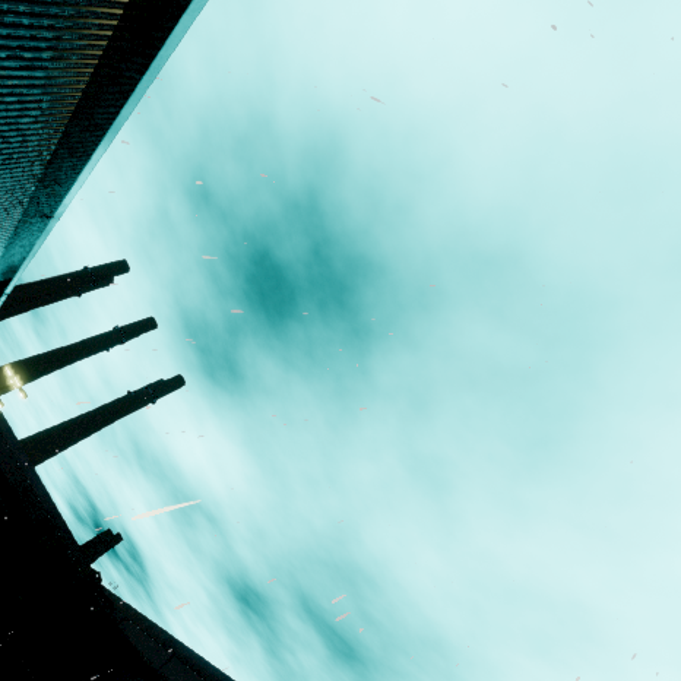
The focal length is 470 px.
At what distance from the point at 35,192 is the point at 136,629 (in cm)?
4896

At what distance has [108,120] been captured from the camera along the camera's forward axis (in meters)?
2.86

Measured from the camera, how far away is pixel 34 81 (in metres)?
2.65

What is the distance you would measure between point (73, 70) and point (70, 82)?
0.12 m

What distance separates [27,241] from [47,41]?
9.25 feet

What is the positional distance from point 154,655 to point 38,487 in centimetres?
2384

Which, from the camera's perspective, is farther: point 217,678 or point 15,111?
point 217,678

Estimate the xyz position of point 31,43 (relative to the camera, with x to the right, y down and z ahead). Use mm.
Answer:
(-1489, -1421, 2360)

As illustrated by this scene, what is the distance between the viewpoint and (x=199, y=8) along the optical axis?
2.13m

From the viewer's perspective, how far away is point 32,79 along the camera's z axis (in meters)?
2.63

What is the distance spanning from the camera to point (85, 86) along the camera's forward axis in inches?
114

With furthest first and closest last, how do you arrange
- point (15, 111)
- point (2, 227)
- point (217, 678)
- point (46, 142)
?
point (217, 678) → point (2, 227) → point (46, 142) → point (15, 111)

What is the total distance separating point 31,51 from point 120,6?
51cm

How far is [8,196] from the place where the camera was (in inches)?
156

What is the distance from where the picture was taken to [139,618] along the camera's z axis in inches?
1671

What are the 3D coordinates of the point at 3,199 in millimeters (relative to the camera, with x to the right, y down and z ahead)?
(-2773, -1139, 3983)

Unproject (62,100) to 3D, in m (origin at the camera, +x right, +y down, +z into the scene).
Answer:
(-1.67, -1.43, 2.93)

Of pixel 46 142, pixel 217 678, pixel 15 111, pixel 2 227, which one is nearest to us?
pixel 15 111

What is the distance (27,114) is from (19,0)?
3.27 feet

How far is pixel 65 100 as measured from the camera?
2.94 m

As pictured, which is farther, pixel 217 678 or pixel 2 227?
pixel 217 678

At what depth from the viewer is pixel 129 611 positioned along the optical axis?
44389mm

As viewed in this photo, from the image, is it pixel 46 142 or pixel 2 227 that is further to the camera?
pixel 2 227
